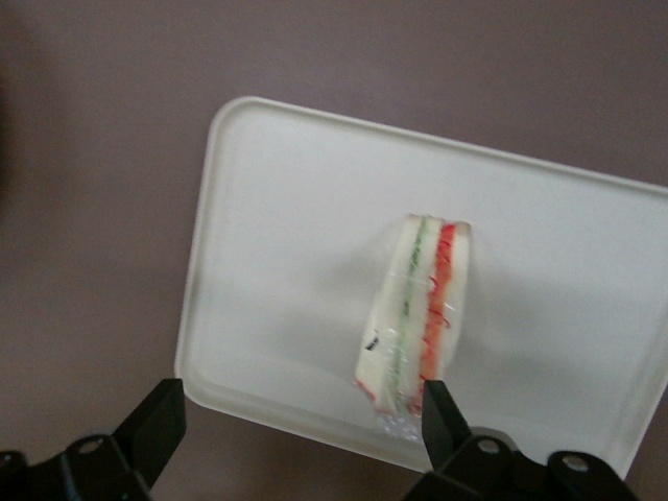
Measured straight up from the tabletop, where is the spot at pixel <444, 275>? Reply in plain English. The spot at pixel <444, 275> is 0.018 m above the tabletop.
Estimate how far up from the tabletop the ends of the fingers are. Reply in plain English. The tool tip's height over the tabletop is 0.168 m.
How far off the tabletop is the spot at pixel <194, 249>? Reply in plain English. The spot at pixel <194, 249> is 0.000 m above the tabletop.
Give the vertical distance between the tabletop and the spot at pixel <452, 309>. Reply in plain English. Relative to the tabletop, the height of the spot at pixel <452, 309> is 0.022 m.
